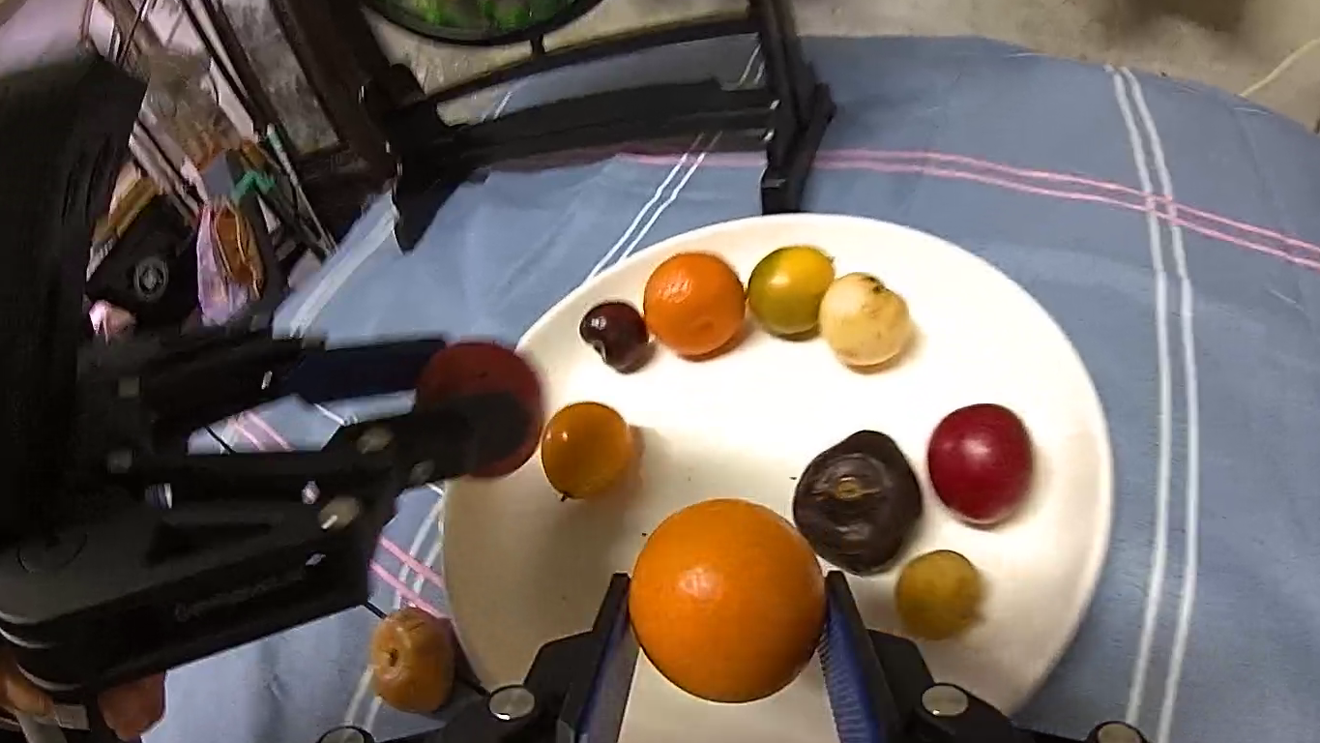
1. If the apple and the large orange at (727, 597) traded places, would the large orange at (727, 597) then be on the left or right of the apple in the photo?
left
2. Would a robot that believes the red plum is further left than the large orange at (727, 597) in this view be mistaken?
yes
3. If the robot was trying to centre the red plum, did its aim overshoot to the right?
no
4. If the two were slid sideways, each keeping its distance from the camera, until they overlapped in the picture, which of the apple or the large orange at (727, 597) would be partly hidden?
the apple
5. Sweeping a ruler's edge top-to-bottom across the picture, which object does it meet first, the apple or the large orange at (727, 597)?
the apple
